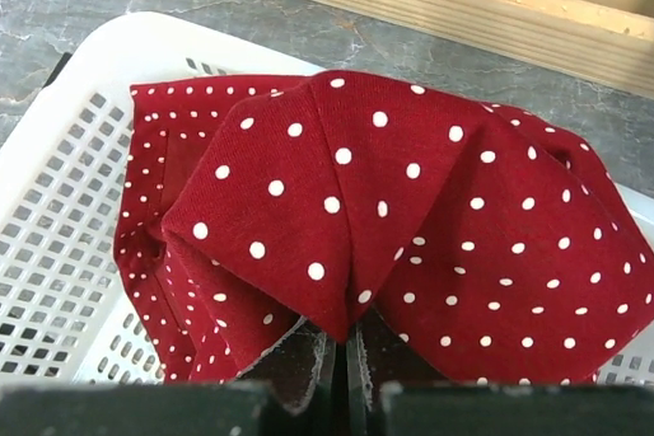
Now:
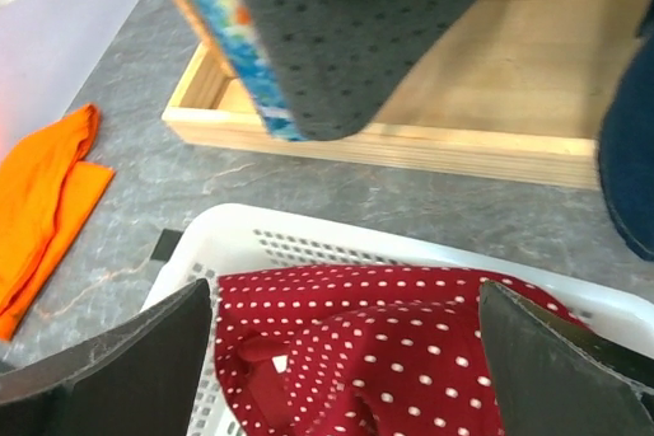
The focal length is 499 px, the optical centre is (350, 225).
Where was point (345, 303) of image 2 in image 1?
hidden
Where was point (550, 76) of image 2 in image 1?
out of view
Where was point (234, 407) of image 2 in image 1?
[135, 296]
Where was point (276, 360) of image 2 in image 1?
hidden
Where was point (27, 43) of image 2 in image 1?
out of view
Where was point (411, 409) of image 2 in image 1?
hidden
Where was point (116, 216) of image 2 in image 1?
out of view
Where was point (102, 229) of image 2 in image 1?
out of view
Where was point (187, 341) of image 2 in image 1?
on the gripper
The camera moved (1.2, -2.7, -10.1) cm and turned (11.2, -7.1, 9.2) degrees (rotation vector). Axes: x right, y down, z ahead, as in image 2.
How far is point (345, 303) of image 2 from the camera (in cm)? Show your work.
Match in image 1: hidden, so can't triangulate
Depth: about 32.1 cm
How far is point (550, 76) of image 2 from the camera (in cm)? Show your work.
Match in image 1: out of view, so can't triangulate
Depth: about 47.8 cm
